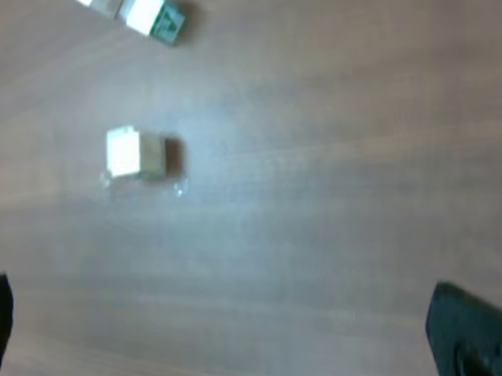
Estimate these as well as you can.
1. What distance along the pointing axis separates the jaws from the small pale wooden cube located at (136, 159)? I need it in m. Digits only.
0.206
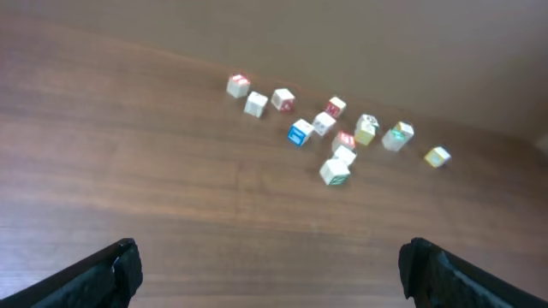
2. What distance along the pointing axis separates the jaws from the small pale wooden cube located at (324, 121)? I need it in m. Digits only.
0.421
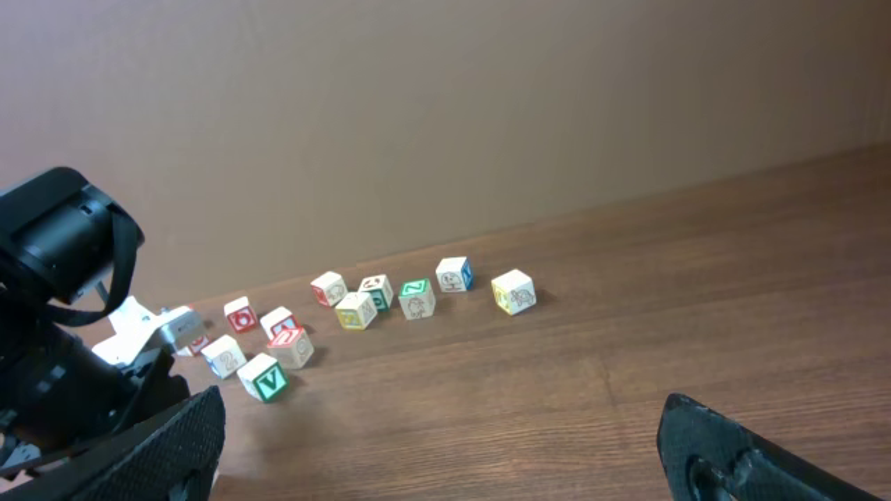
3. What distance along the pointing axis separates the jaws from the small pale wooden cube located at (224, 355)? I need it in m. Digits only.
0.312
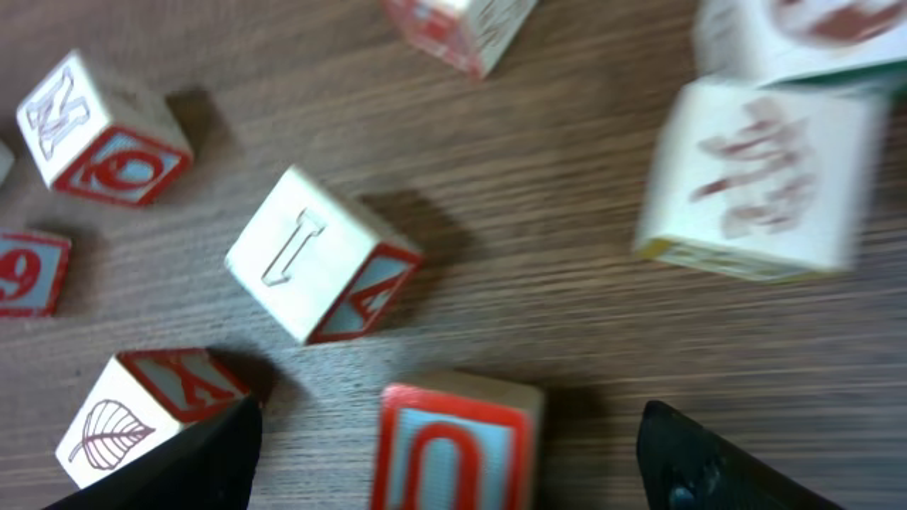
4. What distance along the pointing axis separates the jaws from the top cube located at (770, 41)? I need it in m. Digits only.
0.024
